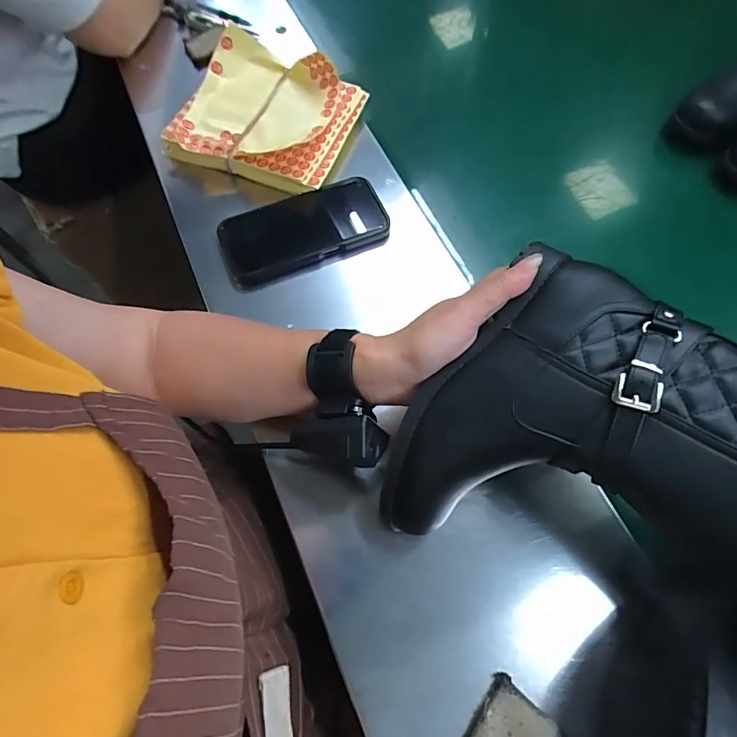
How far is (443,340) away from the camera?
29.9 cm

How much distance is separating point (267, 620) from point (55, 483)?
23.9 centimetres

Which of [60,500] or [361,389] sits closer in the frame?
[60,500]

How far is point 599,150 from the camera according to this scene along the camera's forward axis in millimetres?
2313

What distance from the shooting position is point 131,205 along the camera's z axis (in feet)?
2.73

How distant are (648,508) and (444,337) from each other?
0.525ft

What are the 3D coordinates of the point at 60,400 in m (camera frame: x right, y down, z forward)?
(-0.162, 0.017, 0.245)

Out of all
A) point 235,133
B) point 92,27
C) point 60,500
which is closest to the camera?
point 60,500

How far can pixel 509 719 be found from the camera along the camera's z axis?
312 mm

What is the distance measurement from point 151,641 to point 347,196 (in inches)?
16.70

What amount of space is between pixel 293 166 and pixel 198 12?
31.5 cm

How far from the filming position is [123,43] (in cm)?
55.5

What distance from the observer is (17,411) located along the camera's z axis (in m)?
0.22

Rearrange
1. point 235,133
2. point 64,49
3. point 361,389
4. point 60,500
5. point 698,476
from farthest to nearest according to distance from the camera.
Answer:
point 64,49, point 235,133, point 361,389, point 698,476, point 60,500

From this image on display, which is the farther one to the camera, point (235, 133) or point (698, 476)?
point (235, 133)

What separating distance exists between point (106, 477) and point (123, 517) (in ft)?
0.07

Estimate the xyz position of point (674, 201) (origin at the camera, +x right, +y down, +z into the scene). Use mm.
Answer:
(382, -208, 581)

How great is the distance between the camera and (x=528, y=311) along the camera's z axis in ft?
1.02

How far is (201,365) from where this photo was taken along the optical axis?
0.37 m

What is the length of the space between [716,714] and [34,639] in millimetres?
333

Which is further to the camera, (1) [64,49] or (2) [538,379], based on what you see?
(1) [64,49]

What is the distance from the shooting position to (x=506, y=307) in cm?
31.4

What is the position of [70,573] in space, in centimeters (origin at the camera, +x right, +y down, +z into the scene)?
(-13.0, 8.9, 20.3)
